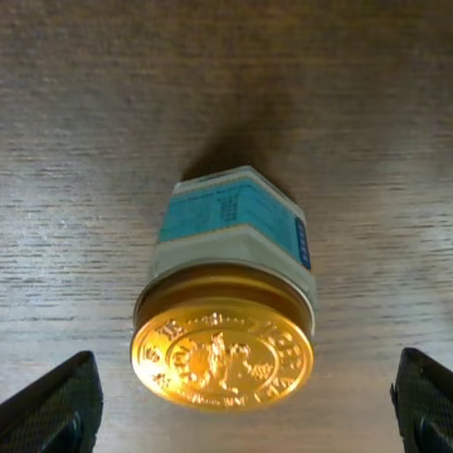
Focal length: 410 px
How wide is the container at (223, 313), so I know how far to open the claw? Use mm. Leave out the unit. 37
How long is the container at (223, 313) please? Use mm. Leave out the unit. 61
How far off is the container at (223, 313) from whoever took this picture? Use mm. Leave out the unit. 79
